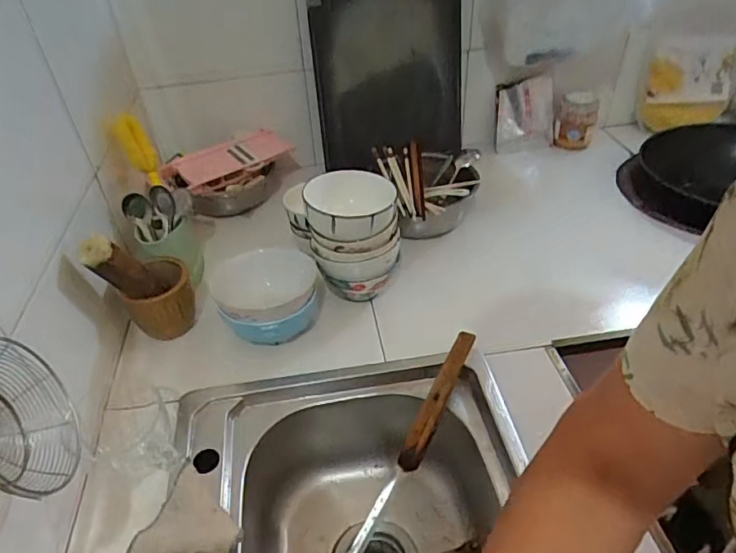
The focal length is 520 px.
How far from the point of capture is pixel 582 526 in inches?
13.77

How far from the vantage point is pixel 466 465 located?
711 millimetres

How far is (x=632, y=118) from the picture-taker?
1155 mm

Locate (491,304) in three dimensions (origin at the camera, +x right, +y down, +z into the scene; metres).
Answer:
(0.247, 0.057, 1.065)

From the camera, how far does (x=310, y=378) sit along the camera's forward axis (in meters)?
0.68

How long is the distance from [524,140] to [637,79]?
0.25 metres

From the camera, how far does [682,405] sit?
0.30 metres

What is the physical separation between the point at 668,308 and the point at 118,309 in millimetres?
649

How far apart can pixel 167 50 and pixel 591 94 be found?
2.702 feet

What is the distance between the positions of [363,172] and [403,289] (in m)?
0.31

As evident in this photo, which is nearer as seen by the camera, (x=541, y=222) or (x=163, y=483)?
(x=163, y=483)

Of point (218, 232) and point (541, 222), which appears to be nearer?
point (218, 232)

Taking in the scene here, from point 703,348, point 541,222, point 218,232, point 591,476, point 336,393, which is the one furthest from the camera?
point 541,222

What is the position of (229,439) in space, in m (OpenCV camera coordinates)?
(-0.180, 0.210, 0.667)

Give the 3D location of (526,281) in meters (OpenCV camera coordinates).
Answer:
(0.333, 0.011, 1.120)

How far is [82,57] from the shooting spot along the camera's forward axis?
3.447 feet

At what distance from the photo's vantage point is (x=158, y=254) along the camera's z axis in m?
0.76

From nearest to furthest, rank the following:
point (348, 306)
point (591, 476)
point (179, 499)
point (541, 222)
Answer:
point (591, 476), point (179, 499), point (348, 306), point (541, 222)

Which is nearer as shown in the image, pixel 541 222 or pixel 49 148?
pixel 49 148

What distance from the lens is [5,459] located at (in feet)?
1.42

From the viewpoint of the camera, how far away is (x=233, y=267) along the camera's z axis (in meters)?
0.75

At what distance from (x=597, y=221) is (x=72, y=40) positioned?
3.761ft

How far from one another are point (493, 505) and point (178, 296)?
50.9 centimetres
